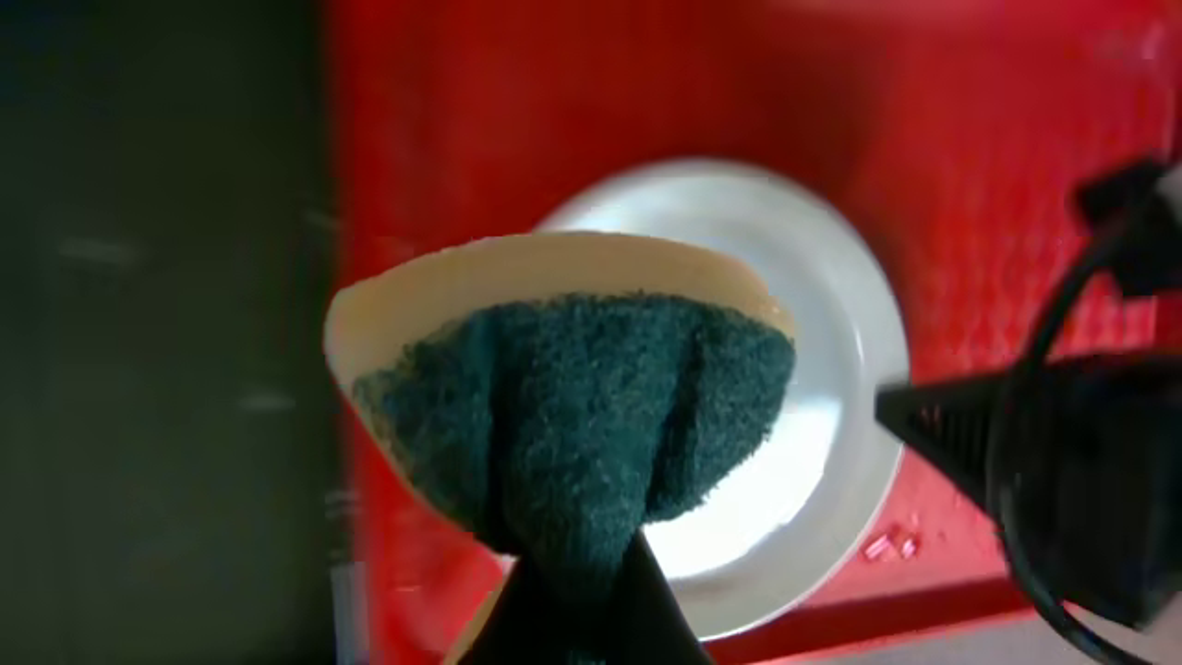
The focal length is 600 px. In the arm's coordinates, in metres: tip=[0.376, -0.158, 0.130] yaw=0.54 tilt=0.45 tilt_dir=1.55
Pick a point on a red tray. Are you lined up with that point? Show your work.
Red tray: pixel (937, 108)
Where the gripper would land: (501, 393)
Offset right in the image: about 0.194 m
Offset up in the image: about 0.122 m
Image right, in the arm's axes = (cos(yaw), sin(yaw)) = (cos(0.54), sin(0.54)) = (0.858, 0.514)
Image up, in the arm's axes = (-sin(yaw), cos(yaw)) = (-0.514, 0.858)
Move = offset right * image right + offset up * image up = 0.194 * (0.858, 0.514) + 0.122 * (-0.514, 0.858) = (0.104, 0.204) m
Goal = tip + move = (0.376, -0.158) + (0.104, 0.204) = (0.480, 0.046) m
Distance to move = sqrt(0.104^2 + 0.204^2) = 0.229 m
Lined up (within 0.02 m)? 0.229 >= 0.02, so no
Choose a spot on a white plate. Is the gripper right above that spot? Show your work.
White plate: pixel (752, 547)
Where the gripper would land: (501, 393)
Offset right in the image: about 0.109 m
Offset up in the image: about -0.072 m
Image right, in the arm's axes = (cos(yaw), sin(yaw)) = (cos(0.54), sin(0.54)) = (0.858, 0.514)
Image up, in the arm's axes = (-sin(yaw), cos(yaw)) = (-0.514, 0.858)
Move = offset right * image right + offset up * image up = 0.109 * (0.858, 0.514) + (-0.072) * (-0.514, 0.858) = (0.131, -0.006) m
Goal = tip + move = (0.376, -0.158) + (0.131, -0.006) = (0.507, -0.164) m
Distance to move = sqrt(0.131^2 + (-0.006)^2) = 0.131 m
Lined up (within 0.02 m)? 0.131 >= 0.02, so no
